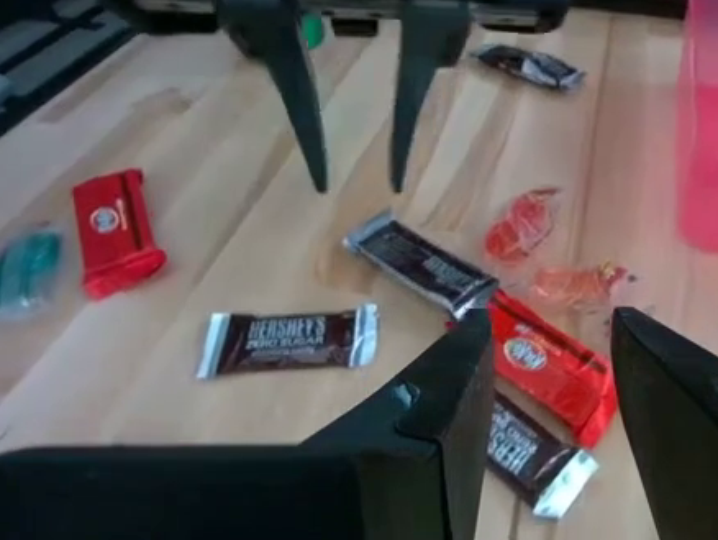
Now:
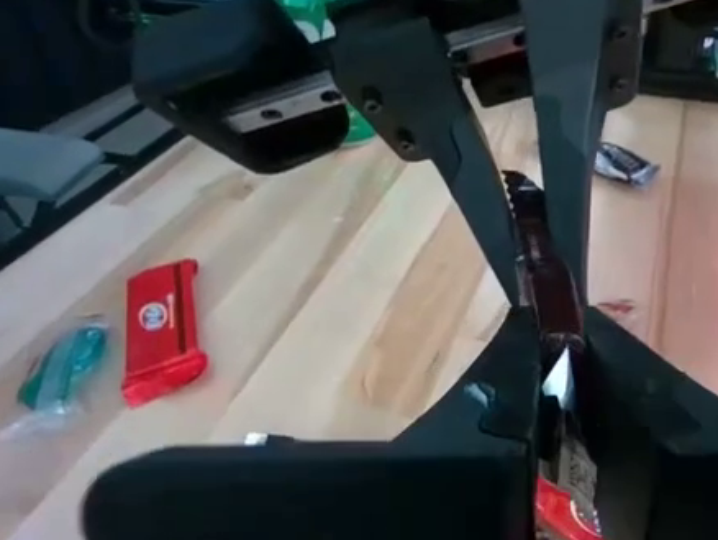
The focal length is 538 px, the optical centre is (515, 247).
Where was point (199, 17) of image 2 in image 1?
moved
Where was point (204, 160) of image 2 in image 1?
[132, 80]
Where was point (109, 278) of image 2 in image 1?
[50, 189]
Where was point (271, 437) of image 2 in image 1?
[234, 317]
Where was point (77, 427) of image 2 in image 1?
[45, 318]
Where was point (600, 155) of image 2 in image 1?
[529, 62]
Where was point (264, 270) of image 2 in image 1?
[211, 176]
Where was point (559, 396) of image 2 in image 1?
moved
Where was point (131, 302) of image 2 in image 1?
[80, 208]
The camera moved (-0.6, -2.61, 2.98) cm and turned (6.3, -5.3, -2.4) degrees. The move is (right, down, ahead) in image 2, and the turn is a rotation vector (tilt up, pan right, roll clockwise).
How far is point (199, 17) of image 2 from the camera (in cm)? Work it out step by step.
Same point in image 1: it moved, so can't triangulate
Estimated depth ≈ 14.7 cm
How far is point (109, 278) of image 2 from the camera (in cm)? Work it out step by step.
Same point in image 1: (50, 189)
Lens distortion: too large to triangulate
Estimated depth ≈ 30.4 cm
